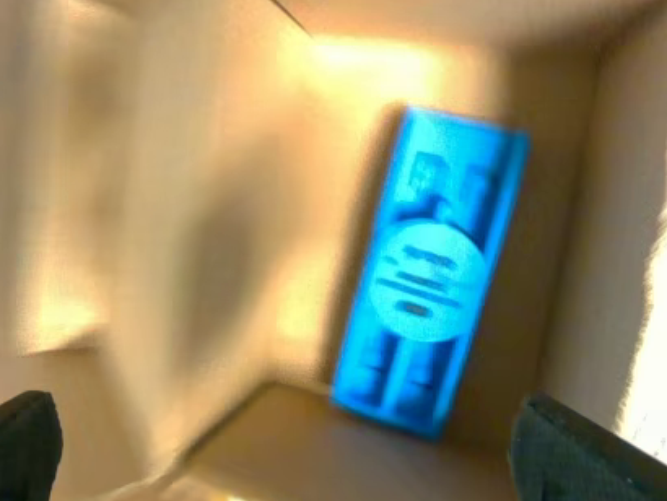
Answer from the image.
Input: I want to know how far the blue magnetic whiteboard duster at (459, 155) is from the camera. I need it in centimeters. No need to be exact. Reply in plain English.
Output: In this image, the depth of the blue magnetic whiteboard duster at (459, 155) is roughly 24 centimeters.
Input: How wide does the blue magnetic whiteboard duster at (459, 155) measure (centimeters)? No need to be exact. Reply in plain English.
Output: In reality, the blue magnetic whiteboard duster at (459, 155) is 5 centimeters wide.
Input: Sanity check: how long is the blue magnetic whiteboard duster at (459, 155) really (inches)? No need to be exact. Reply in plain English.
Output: Measured end to end, the blue magnetic whiteboard duster at (459, 155) is approximately 6 inches.
